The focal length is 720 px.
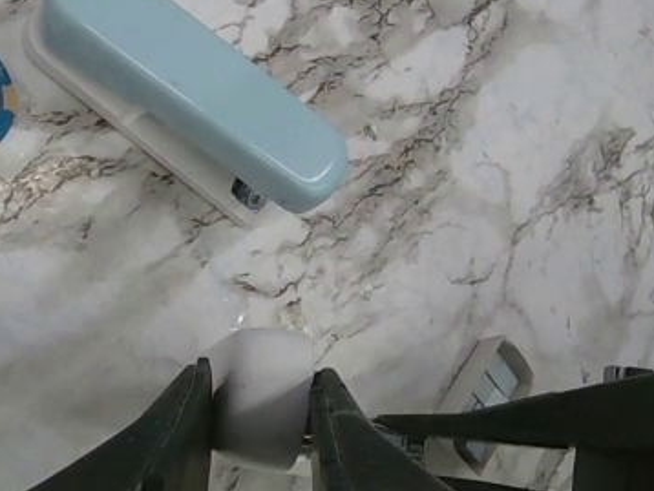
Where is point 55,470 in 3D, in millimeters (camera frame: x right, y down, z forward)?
(-85, 71, 216)

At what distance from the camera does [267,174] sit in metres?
0.22

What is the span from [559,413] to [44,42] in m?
0.20

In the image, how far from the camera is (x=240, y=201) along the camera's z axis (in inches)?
10.13

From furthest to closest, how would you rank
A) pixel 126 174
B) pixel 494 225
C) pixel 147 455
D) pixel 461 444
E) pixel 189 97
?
1. pixel 494 225
2. pixel 461 444
3. pixel 126 174
4. pixel 189 97
5. pixel 147 455

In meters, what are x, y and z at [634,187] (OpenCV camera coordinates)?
(0.181, -0.034, 0.432)

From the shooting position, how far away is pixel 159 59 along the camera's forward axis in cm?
20.9

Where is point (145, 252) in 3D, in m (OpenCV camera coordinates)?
(-0.063, 0.003, 0.244)

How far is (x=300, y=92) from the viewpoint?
0.957 feet

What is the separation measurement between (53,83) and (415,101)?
0.16 meters

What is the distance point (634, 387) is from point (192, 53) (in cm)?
16.0

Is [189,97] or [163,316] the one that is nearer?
[189,97]

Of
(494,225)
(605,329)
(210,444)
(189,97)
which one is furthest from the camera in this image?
(605,329)

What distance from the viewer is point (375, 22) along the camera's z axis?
0.32 meters

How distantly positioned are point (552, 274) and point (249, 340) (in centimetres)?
26.7

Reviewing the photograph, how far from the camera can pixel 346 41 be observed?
30.9cm

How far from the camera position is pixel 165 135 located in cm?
24.3

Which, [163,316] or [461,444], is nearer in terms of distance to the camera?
[163,316]

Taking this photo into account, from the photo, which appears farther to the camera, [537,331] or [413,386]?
[537,331]

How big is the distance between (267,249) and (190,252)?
1.28 inches

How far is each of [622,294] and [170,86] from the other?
304 mm

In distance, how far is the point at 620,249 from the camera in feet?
1.37

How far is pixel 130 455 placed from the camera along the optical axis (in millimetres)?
93
